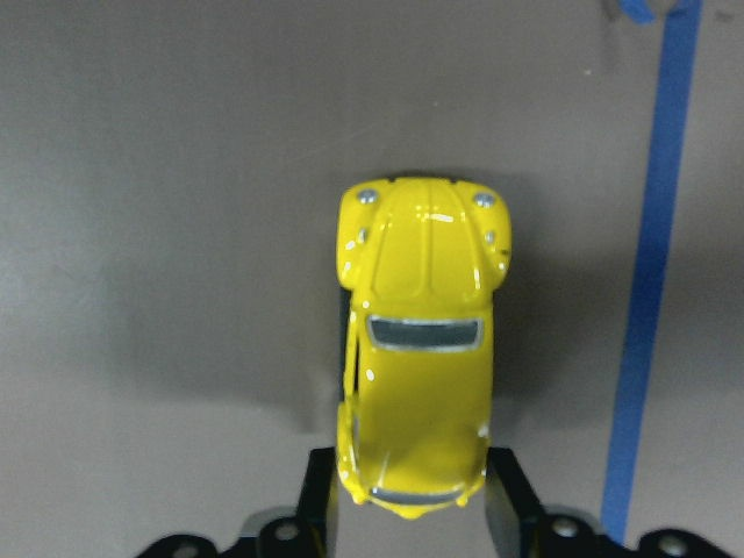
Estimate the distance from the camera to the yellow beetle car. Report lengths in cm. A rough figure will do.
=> 14 centimetres.
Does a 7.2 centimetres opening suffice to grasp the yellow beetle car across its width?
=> Yes.
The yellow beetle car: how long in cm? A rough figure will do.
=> 9 centimetres.
